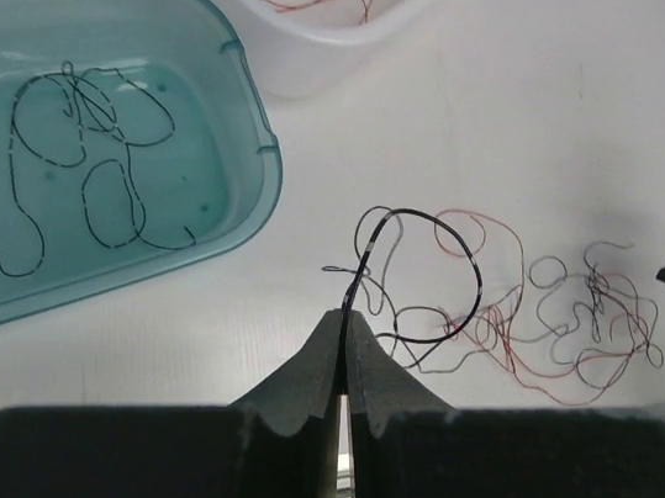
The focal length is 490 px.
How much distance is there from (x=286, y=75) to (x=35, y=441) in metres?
0.458

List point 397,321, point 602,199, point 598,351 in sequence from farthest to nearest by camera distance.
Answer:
1. point 602,199
2. point 598,351
3. point 397,321

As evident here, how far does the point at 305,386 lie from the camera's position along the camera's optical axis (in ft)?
0.280

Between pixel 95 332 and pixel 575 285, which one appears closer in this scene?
pixel 95 332

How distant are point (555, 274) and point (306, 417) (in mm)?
576

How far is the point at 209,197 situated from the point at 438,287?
25.8cm

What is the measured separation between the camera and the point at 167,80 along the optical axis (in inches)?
19.12

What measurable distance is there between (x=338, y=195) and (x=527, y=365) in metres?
0.287

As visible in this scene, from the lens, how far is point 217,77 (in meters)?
0.455

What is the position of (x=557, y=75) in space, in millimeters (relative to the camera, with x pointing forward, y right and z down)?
(650, 301, -234)

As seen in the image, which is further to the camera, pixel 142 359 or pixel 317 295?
pixel 317 295

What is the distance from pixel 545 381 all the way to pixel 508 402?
5.6cm

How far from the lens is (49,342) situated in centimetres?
40.8

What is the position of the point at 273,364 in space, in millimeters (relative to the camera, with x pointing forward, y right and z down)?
(459, -59, 110)

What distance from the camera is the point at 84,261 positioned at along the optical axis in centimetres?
42.8

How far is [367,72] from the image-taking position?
0.559 meters

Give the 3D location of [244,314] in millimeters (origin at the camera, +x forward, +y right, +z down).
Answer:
(461, -86, 63)

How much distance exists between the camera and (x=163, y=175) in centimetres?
46.5

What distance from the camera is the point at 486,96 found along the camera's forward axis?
604 mm

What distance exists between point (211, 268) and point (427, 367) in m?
0.243

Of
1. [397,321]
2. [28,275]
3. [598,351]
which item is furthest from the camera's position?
[598,351]

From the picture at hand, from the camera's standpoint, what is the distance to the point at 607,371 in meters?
0.571
